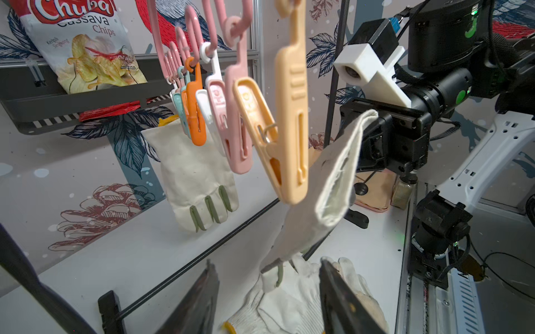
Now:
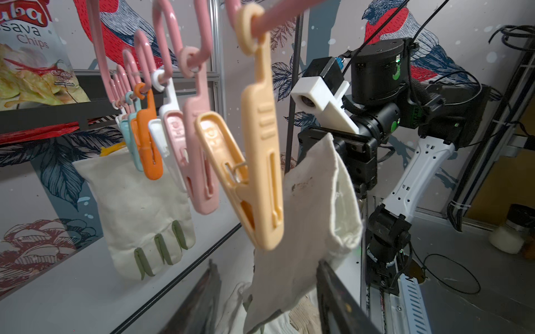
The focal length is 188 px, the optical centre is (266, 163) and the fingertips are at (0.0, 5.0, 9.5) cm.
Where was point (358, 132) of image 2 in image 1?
[410, 105]
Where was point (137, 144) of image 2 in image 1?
[186, 114]
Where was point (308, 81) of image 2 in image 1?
[354, 50]
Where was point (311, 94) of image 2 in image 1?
[356, 65]
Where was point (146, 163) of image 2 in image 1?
[193, 131]
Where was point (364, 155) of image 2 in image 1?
[414, 131]
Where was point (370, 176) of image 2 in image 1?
[418, 154]
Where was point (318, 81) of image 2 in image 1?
[366, 49]
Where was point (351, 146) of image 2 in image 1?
[399, 121]
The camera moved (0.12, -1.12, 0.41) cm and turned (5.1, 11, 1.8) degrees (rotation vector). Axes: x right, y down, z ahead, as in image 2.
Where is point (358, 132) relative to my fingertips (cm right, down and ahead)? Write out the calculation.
Same point in image 1: (410, 105)
Lens distortion: small, but non-square pixels can throw off triangulation
Estimated depth ≈ 22.2 cm
Right of the camera ≈ 10.9 cm
Down from the camera ≈ -3.4 cm
Offset = (right, down, depth) - fingertips = (10.9, -3.4, 22.2) - (0.0, 5.0, 9.5) = (10.9, -8.4, 12.7) cm
Between the fingers? no
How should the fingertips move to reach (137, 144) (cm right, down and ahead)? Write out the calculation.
Same point in image 1: (186, 114)
Lens distortion: small, but non-square pixels can throw off triangulation
Estimated depth ≈ 18.1 cm
Right of the camera = (x - centre x) * depth / focal length = (137 - 266) * 18.1 / 188 = -12.4 cm
Down from the camera = (y - centre y) * depth / focal length = (144 - 163) * 18.1 / 188 = -1.8 cm
Offset = (right, down, depth) - fingertips = (-12.4, -1.8, 18.1) - (0.0, 5.0, 9.5) = (-12.4, -6.8, 8.6) cm
Between the fingers? no
